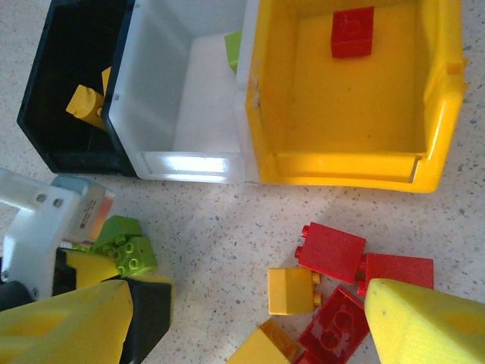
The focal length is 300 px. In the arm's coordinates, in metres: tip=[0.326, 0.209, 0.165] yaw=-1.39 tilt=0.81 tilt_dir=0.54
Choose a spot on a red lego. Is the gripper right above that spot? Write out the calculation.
Red lego: at (330, 252)
Where the gripper would land: (313, 281)
Offset right in the picture ≈ 0.015 m
Offset up in the picture ≈ 0.020 m
Picture right, in the arm's axes = (cos(yaw), sin(yaw)) = (cos(-1.39), sin(-1.39)) = (0.180, -0.984)
Picture up, in the arm's axes = (-sin(yaw), cos(yaw)) = (0.984, 0.180)
Move = offset right × picture right + offset up × picture up = 0.015 × (0.180, -0.984) + 0.020 × (0.984, 0.180) = (0.022, -0.011) m
Goal = tip + move = (0.326, 0.209) + (0.022, -0.011) = (0.348, 0.198) m
Distance to move = √(0.022² + (-0.011)²) = 0.025 m
Lined up (within 0.02 m)? 0.025 ≥ 0.02, so no
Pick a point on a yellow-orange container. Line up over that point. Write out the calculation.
Yellow-orange container: at (364, 121)
Where the gripper would land: (313, 281)
Offset right in the picture ≈ 0.049 m
Offset up in the picture ≈ 0.123 m
Picture right, in the arm's axes = (cos(yaw), sin(yaw)) = (cos(-1.39), sin(-1.39)) = (0.180, -0.984)
Picture up, in the arm's axes = (-sin(yaw), cos(yaw)) = (0.984, 0.180)
Move = offset right × picture right + offset up × picture up = 0.049 × (0.180, -0.984) + 0.123 × (0.984, 0.180) = (0.130, -0.026) m
Goal = tip + move = (0.326, 0.209) + (0.130, -0.026) = (0.456, 0.183) m
Distance to move = √(0.130² + (-0.026)²) = 0.133 m
Lined up before moving (within 0.02 m)? 0.133 ≥ 0.02, so no
